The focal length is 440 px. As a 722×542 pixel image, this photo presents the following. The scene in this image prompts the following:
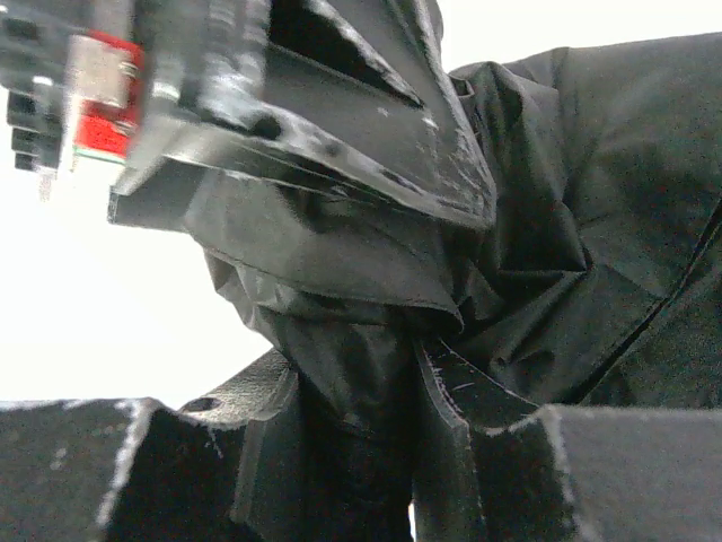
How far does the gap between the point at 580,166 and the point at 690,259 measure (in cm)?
4.5

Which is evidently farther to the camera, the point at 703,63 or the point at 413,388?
the point at 703,63

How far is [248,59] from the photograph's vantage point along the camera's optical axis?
69mm

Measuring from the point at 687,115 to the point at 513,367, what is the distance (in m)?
0.101

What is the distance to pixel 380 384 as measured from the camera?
9.1 centimetres

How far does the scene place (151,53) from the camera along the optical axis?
0.217ft

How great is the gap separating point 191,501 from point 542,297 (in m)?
0.121

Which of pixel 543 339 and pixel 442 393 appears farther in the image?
pixel 543 339

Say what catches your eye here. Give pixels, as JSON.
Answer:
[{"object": "umbrella", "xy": [564, 203]}]

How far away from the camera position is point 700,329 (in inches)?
5.01

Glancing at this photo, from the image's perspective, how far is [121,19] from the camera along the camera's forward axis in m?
0.066

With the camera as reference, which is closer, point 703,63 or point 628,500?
point 628,500

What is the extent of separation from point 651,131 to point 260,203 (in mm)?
131

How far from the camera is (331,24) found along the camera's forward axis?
0.082 metres

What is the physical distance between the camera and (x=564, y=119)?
6.21 inches

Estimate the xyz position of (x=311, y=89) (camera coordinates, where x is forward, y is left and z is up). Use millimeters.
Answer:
(79, 10, 33)

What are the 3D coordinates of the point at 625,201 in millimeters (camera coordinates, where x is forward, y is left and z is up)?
(144, -85, 24)

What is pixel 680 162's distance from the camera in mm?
138
